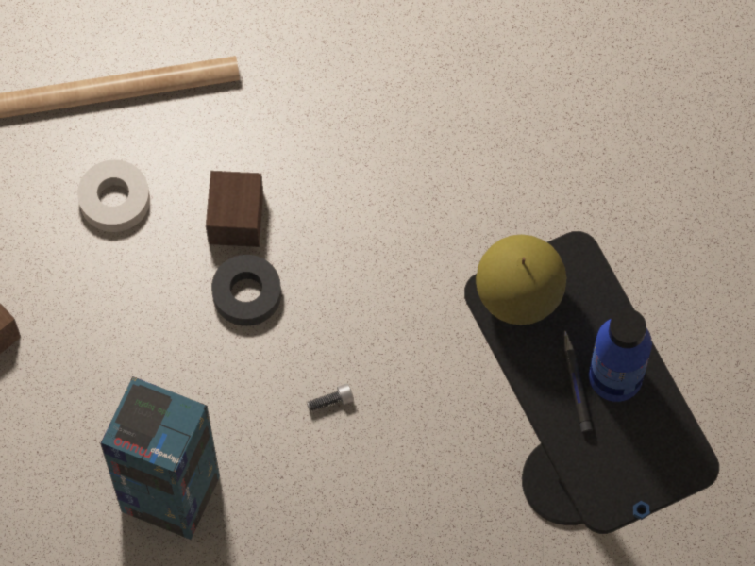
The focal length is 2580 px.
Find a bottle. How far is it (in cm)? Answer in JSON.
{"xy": [620, 356], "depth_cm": 211.4}
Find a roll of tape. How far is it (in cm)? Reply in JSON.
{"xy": [239, 273], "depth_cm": 253.1}
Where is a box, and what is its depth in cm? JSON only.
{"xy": [161, 457], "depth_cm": 226.7}
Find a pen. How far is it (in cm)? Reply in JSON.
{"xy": [577, 387], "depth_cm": 219.2}
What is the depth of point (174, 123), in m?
2.61
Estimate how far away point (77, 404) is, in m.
2.50
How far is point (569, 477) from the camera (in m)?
2.17
